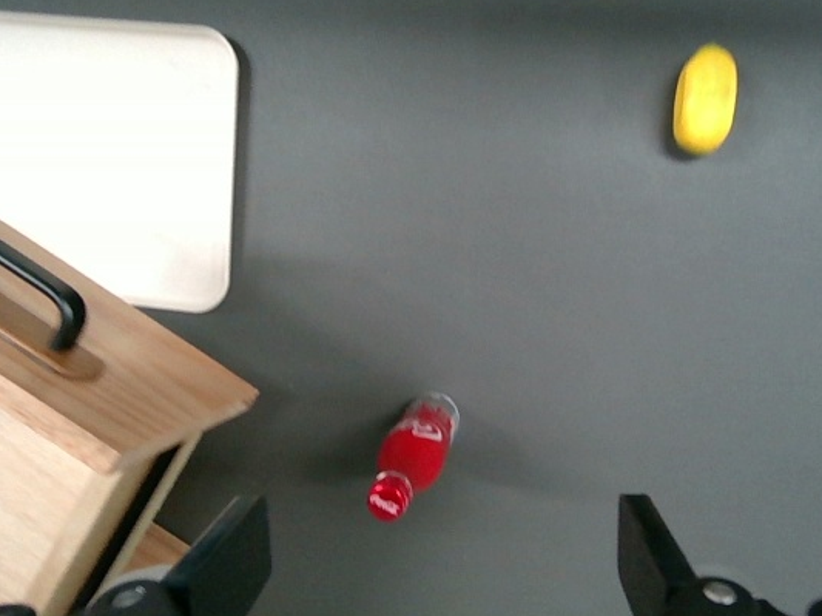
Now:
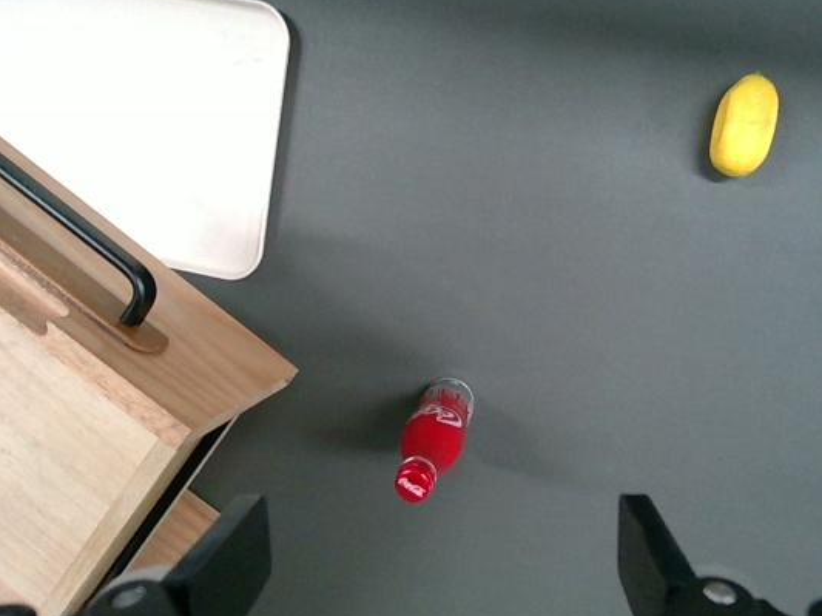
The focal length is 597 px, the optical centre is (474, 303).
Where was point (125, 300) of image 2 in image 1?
[54, 326]
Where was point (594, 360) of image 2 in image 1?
[579, 359]
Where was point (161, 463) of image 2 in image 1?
[100, 496]
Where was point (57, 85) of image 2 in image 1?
[12, 133]
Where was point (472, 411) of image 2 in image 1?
[457, 425]
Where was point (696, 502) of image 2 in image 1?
[704, 501]
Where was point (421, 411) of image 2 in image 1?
[398, 427]
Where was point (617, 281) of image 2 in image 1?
[594, 275]
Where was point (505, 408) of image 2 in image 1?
[492, 419]
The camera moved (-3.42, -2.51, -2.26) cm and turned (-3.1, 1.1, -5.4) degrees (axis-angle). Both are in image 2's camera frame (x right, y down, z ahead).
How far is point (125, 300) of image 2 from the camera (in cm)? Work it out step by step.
Same point in image 1: (54, 326)
Lens distortion: small
Without the rotation = (54, 326) rotated by (3.1, -1.1, 5.4) degrees = (37, 253)
Parallax in x = 37 - 125 = -88 px
Pixels from centre = 37 - 474 = -437 px
Depth = (focal length × move right - pixels from centre × move ahead) / parallax = (597 × (-3.42) - (-437) × (-2.26)) / (-88) = (-2041.74 - 987.62) / (-88) = -3029.36 / (-88) = 34.4 cm
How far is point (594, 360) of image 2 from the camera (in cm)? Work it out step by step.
Same point in image 1: (579, 359)
Lens distortion: small
Without the rotation = (579, 359) rotated by (3.1, -1.1, 5.4) degrees = (563, 335)
Parallax in x = 563 - 594 = -31 px
Pixels from centre = 563 - 474 = 89 px
Depth = (focal length × move right - pixels from centre × move ahead) / parallax = (597 × (-3.42) - 89 × (-2.26)) / (-31) = (-2041.74 - (-201.14)) / (-31) = -1840.6 / (-31) = 59.4 cm
